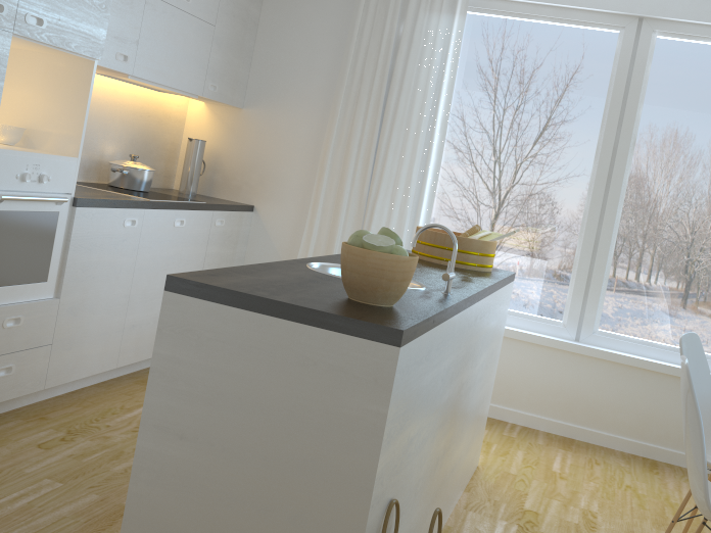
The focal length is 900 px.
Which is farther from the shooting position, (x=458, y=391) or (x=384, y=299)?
(x=458, y=391)

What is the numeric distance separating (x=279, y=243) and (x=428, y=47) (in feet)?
5.06

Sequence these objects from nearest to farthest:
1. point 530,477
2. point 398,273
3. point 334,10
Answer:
point 398,273
point 530,477
point 334,10

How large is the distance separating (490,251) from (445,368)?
138 centimetres

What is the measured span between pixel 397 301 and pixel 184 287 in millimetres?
618

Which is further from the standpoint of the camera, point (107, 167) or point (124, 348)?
point (107, 167)

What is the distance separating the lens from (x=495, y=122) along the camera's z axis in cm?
544

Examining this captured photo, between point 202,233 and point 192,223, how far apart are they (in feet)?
0.54

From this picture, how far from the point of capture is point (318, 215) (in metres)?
5.60

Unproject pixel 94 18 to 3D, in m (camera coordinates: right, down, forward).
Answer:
(-1.09, -1.03, 3.69)

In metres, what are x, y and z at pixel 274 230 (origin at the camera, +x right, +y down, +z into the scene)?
(-0.52, -0.23, 5.77)

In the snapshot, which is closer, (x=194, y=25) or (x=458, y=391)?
(x=458, y=391)

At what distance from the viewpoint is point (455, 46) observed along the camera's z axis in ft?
17.6

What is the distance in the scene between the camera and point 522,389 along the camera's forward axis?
5388 millimetres

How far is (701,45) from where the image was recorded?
5104 millimetres

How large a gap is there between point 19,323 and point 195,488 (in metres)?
1.80

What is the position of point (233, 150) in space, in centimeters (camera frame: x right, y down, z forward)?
(-79, -75, 582)

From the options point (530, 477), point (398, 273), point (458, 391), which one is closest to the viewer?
point (398, 273)

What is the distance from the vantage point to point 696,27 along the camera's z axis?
508 centimetres

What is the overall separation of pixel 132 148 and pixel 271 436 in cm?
357

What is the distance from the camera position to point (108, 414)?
412cm

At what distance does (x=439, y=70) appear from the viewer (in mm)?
5411

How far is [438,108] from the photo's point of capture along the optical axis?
17.6 ft
